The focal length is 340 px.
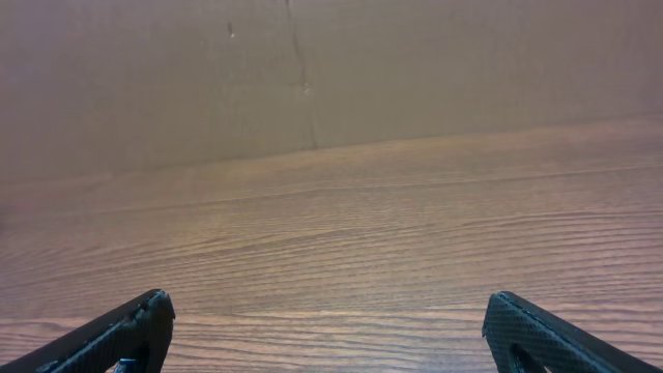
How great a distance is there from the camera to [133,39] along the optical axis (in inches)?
21.87

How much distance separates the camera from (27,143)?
0.682m

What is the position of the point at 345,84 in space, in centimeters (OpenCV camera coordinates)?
(2.9, -17.0, 57.0)

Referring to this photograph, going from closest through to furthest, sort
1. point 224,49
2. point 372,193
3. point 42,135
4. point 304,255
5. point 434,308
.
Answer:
point 434,308 < point 304,255 < point 372,193 < point 224,49 < point 42,135

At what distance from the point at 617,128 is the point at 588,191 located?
212mm

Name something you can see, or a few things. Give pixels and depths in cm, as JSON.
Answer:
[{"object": "brown cardboard wall", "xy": [310, 72], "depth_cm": 56.2}]

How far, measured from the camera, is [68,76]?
597 millimetres

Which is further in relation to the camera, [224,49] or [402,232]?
[224,49]

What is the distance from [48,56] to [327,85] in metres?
0.492

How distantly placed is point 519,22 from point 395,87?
20.4 cm

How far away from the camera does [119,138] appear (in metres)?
0.657

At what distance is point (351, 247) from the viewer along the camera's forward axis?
382 mm

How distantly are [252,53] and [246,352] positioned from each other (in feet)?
1.486

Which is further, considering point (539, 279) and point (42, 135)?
point (42, 135)

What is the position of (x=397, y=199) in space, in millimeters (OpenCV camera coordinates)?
(92, 19, 452)

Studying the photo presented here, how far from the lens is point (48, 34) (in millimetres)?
561

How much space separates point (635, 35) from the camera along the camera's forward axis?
499mm

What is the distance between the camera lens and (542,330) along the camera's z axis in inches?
2.79
